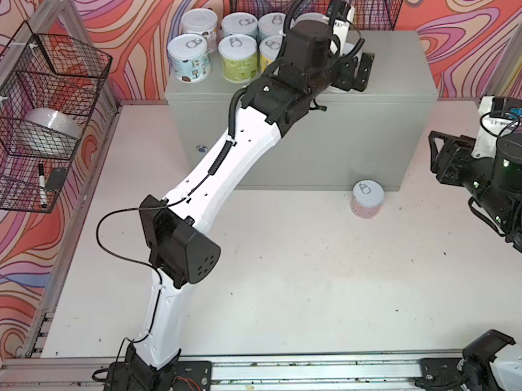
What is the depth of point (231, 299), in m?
0.86
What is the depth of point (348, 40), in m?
0.66
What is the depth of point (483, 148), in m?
0.57
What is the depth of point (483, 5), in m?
1.04
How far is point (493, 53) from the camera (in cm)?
116.1
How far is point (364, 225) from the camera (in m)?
0.97
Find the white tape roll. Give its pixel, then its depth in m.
(46, 130), 0.708 m
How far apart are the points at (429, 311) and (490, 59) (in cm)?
76.1
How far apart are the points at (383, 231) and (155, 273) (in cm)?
60.1
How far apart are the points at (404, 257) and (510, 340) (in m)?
0.28
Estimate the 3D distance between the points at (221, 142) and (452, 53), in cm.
88.6
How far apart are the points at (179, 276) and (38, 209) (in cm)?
34.4
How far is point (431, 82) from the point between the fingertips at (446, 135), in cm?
15.9
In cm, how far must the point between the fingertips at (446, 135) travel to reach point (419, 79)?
16.6
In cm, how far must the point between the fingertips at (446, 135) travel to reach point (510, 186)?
20.7
